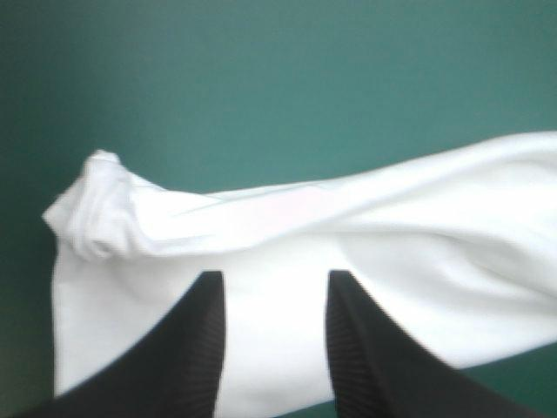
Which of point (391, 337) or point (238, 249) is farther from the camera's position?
point (238, 249)

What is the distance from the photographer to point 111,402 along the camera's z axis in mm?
61

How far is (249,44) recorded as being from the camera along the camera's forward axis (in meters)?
0.284

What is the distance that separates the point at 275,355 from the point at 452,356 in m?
0.124

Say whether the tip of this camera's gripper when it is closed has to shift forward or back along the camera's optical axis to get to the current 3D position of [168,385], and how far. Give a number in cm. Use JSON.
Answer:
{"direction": "back", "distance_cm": 5.3}

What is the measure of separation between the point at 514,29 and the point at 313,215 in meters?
0.217

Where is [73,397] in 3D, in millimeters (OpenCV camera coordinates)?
(-29, 30, 63)

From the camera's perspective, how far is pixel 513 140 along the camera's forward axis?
1.046 ft

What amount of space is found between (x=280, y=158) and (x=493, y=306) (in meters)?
0.183

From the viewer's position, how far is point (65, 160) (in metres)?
0.250

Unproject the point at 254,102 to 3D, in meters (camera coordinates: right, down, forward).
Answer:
(-0.013, -0.056, 0.281)

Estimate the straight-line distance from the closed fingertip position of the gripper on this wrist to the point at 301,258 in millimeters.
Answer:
161

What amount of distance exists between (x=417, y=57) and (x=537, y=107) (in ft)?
0.344

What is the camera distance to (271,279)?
274 millimetres

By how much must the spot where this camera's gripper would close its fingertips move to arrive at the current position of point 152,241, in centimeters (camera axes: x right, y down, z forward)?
(-7.5, 0.1, 13.9)

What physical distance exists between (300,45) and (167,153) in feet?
0.379

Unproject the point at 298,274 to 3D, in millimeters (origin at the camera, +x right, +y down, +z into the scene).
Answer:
(15, 56, 278)

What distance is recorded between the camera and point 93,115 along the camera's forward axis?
0.257 m

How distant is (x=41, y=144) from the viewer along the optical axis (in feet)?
0.814

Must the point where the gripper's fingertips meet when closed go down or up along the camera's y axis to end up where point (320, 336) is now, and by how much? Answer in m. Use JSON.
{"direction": "down", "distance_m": 0.064}

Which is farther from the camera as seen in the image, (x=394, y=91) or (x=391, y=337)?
(x=394, y=91)

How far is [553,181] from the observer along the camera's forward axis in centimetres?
31.6

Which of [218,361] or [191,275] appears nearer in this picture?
[218,361]

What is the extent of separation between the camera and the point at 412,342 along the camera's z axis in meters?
0.081

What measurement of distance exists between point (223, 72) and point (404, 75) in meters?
0.129
